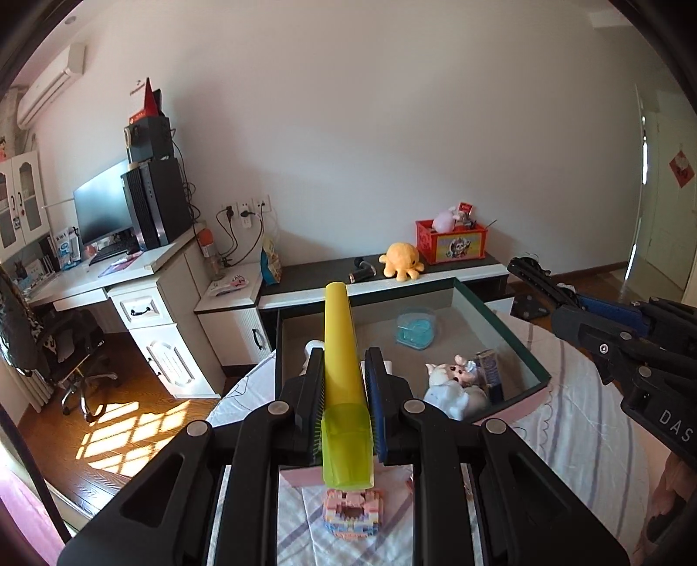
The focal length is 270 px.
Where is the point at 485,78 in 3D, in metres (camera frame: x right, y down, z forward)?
(0.793, -1.161, 0.989)

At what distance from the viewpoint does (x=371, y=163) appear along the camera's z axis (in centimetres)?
120.7

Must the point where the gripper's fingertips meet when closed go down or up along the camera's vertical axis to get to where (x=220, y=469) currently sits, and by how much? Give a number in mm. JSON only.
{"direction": "down", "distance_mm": 20}

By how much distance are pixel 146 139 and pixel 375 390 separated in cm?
126.8

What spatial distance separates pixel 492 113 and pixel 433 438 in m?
1.654

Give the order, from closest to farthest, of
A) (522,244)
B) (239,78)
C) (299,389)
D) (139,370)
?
(299,389) → (239,78) → (139,370) → (522,244)

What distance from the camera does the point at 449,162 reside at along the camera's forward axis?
122.4 centimetres

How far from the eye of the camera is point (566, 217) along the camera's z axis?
141.5 centimetres

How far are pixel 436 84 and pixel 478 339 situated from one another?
1.329 meters

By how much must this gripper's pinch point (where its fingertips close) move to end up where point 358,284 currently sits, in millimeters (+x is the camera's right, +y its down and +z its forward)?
(66, -47, 1015)

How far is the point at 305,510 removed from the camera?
0.180 metres

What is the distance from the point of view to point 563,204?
1.367m

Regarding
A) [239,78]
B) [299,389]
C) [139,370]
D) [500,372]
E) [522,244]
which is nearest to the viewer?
[299,389]

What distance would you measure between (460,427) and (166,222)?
1.212 meters

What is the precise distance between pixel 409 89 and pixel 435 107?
0.530 ft

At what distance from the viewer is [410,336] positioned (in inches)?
13.87

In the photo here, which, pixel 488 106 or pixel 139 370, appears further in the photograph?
pixel 139 370

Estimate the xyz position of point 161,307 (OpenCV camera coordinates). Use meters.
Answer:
(-0.689, 0.079, 0.850)

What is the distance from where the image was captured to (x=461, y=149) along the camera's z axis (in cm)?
119.3

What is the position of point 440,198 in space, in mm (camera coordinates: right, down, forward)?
(519, -471, 1314)

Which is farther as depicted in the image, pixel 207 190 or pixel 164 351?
pixel 207 190

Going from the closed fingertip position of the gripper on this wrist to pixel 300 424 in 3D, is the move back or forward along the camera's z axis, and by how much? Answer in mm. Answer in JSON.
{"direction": "back", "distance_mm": 58}

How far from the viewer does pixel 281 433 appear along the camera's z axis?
0.070 meters

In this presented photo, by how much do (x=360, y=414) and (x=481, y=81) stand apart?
5.476 feet

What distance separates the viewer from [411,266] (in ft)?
3.789

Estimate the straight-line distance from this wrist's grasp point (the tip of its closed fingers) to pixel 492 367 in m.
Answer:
0.194

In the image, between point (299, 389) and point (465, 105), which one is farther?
point (465, 105)
